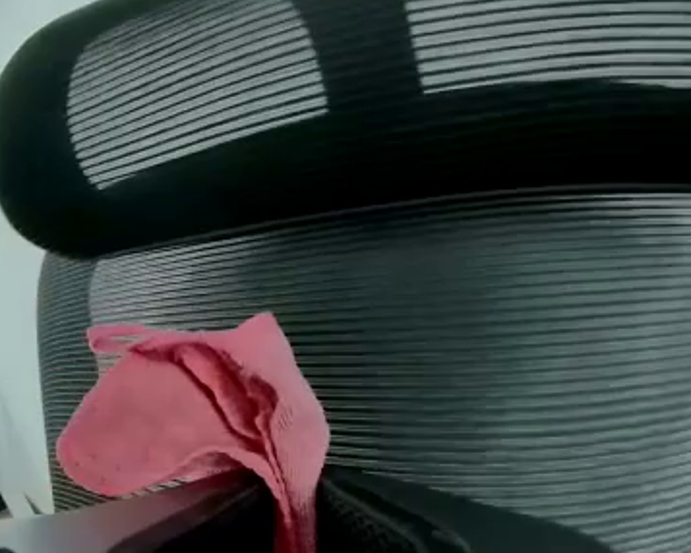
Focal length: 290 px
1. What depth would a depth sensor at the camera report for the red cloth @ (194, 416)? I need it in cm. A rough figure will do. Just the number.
9
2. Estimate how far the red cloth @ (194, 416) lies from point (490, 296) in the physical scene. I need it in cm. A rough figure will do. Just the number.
12
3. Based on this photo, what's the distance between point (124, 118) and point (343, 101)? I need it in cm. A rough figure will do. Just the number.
10
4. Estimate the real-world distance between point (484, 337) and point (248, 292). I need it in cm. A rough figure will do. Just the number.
10
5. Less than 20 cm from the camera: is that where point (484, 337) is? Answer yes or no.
yes
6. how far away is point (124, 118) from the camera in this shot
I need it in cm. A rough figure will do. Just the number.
11
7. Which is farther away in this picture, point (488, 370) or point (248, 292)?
point (248, 292)
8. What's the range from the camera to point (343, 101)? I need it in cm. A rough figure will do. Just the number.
10
